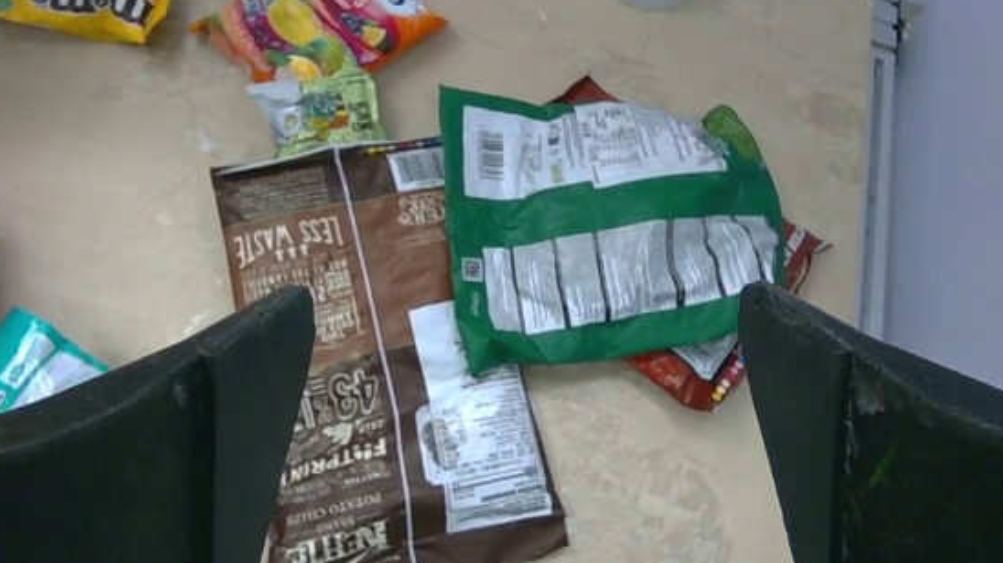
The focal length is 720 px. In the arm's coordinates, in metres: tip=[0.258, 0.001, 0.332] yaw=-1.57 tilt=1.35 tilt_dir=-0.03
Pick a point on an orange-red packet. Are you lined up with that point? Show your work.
Orange-red packet: pixel (337, 10)
Spot straight below the gripper: (466, 469)
Gap right in the image ~ -0.106 m
Gap up in the image ~ 0.318 m
Image right, in the arm's axes = (cos(yaw), sin(yaw)) = (cos(-1.57), sin(-1.57)) = (0.001, -1.000)
Image up, in the arm's axes = (-sin(yaw), cos(yaw)) = (1.000, 0.001)
Move = gap right * image right + gap up * image up = -0.106 * (0.001, -1.000) + 0.318 * (1.000, 0.001) = (0.318, 0.106) m
Target = tip + move = (0.258, 0.001) + (0.318, 0.106) = (0.576, 0.107) m
Distance to move = sqrt(0.318**2 + 0.106**2) = 0.335 m
Lined up (within 0.02 m)? 0.335 >= 0.02, so no
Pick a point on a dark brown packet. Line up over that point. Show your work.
Dark brown packet: pixel (345, 538)
Spot straight below the gripper: (466, 469)
Gap right in the image ~ -0.065 m
Gap up in the image ~ -0.037 m
Image right, in the arm's axes = (cos(yaw), sin(yaw)) = (cos(-1.57), sin(-1.57)) = (0.001, -1.000)
Image up, in the arm's axes = (-sin(yaw), cos(yaw)) = (1.000, 0.001)
Move = gap right * image right + gap up * image up = -0.065 * (0.001, -1.000) + (-0.037) * (1.000, 0.001) = (-0.037, 0.065) m
Target = tip + move = (0.258, 0.001) + (-0.037, 0.065) = (0.221, 0.066) m
Distance to move = sqrt((-0.037)**2 + 0.065**2) = 0.075 m
Lined up before the move (within 0.02 m)? 0.075 >= 0.02, so no
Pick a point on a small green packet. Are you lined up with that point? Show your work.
Small green packet: pixel (614, 227)
Spot straight below the gripper: (466, 469)
Gap right in the image ~ 0.090 m
Gap up in the image ~ 0.149 m
Image right, in the arm's axes = (cos(yaw), sin(yaw)) = (cos(-1.57), sin(-1.57)) = (0.001, -1.000)
Image up, in the arm's axes = (-sin(yaw), cos(yaw)) = (1.000, 0.001)
Move = gap right * image right + gap up * image up = 0.090 * (0.001, -1.000) + 0.149 * (1.000, 0.001) = (0.149, -0.090) m
Target = tip + move = (0.258, 0.001) + (0.149, -0.090) = (0.407, -0.089) m
Distance to move = sqrt(0.149**2 + (-0.090)**2) = 0.174 m
Lined up (within 0.02 m)? 0.174 >= 0.02, so no
